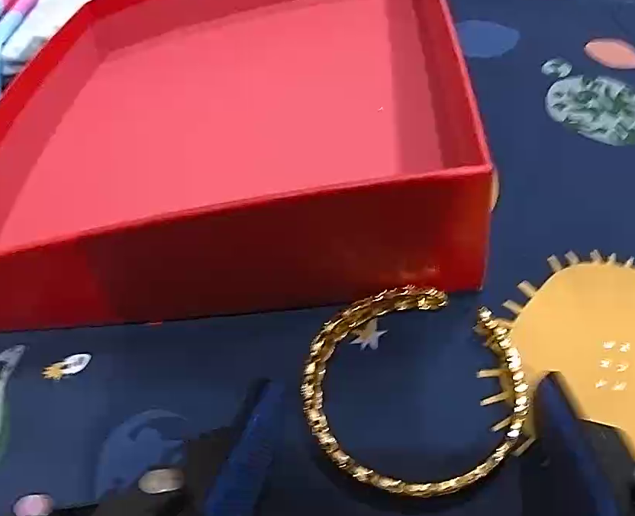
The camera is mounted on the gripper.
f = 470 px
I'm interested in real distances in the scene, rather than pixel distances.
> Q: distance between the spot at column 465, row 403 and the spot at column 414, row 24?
20.1 cm.
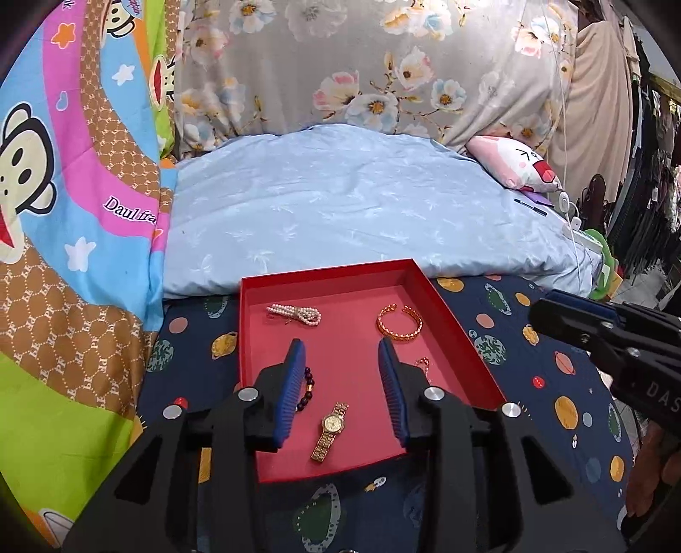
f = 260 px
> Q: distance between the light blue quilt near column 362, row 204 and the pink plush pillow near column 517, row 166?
75.7 cm.
